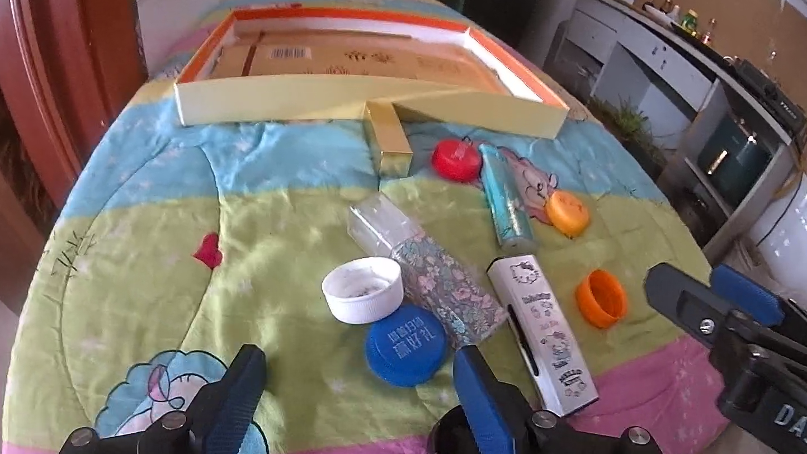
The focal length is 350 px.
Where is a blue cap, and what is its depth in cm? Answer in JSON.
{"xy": [405, 344], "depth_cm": 12.0}
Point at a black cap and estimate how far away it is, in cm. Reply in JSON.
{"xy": [458, 445], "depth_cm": 10.2}
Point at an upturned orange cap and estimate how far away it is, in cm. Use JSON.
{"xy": [599, 298], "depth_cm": 15.5}
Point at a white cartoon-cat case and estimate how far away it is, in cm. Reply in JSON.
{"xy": [542, 325], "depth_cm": 13.2}
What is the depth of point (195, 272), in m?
0.139
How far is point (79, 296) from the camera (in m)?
0.121
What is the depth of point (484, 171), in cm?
19.6
